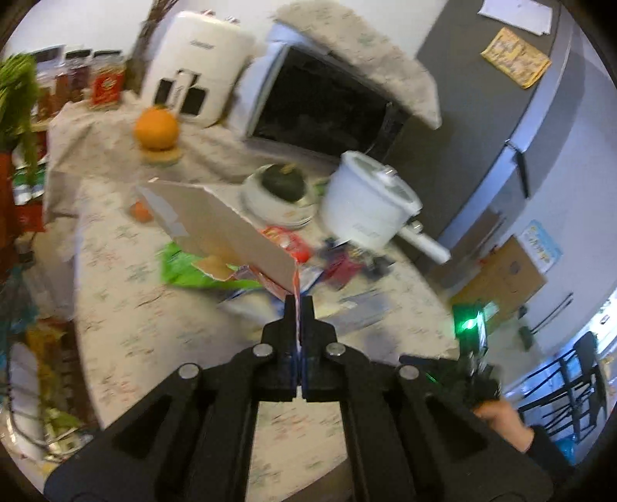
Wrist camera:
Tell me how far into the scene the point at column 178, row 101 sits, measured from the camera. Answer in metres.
I'd say 0.386 metres.
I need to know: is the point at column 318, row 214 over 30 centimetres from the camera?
yep
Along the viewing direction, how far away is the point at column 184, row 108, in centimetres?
It's about 44.1 centimetres away.
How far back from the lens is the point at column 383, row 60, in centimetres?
Close to 42.3 centimetres.
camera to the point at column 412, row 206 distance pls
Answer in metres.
Maybe 0.493 metres.
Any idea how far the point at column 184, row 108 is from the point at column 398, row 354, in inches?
They're about 27.7 inches apart.
